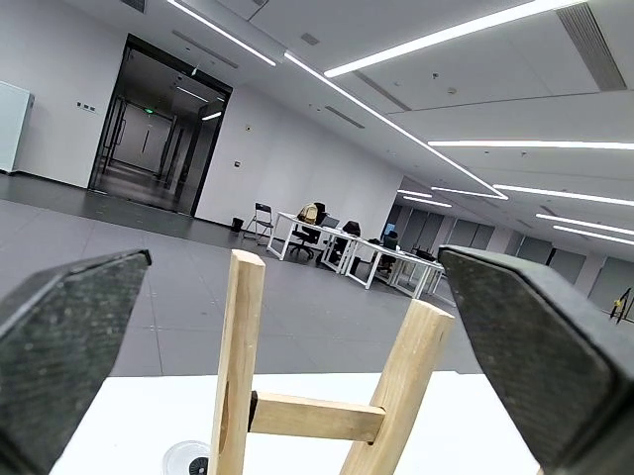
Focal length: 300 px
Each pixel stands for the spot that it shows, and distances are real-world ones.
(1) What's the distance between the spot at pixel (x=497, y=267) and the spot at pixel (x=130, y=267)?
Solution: 95 millimeters
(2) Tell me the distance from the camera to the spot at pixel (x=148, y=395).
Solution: 371 millimeters
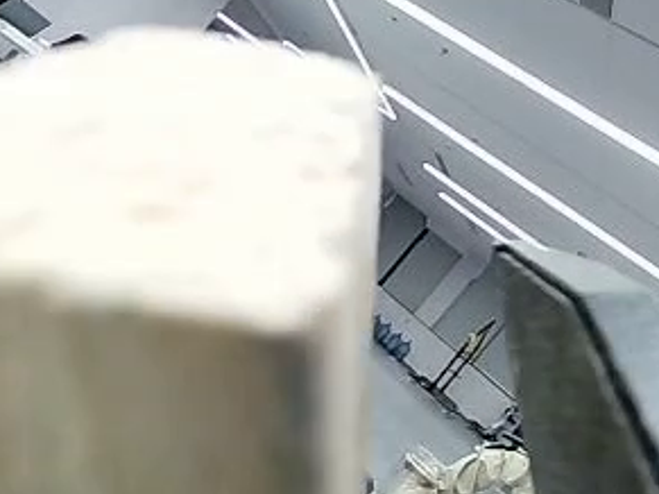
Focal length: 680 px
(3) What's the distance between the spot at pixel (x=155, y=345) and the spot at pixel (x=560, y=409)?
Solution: 50 millimeters
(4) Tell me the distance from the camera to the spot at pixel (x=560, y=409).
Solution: 76 millimeters
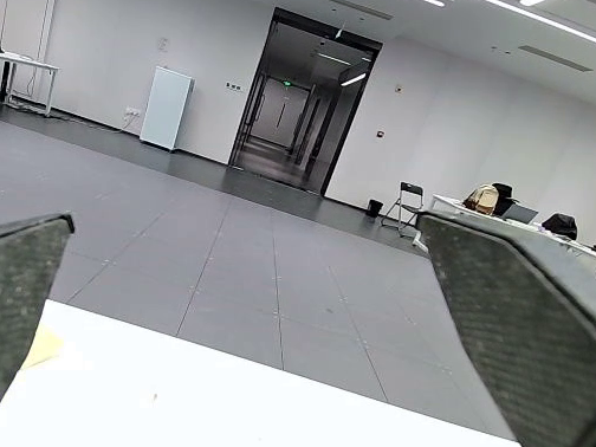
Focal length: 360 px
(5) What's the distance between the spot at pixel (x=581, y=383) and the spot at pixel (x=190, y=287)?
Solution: 1770 millimeters
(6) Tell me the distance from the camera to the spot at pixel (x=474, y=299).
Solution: 85 millimeters
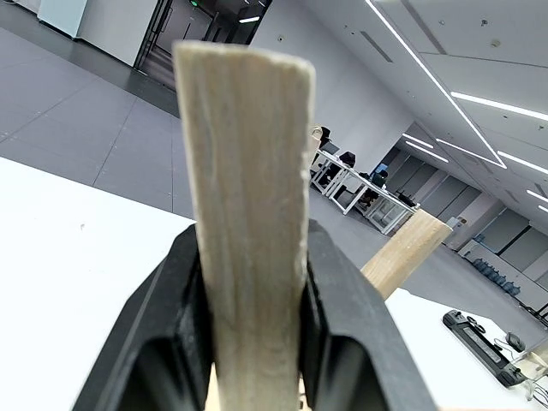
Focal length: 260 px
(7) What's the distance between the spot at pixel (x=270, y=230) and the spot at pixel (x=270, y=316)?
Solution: 22 millimeters
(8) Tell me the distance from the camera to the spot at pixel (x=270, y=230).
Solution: 60 millimeters
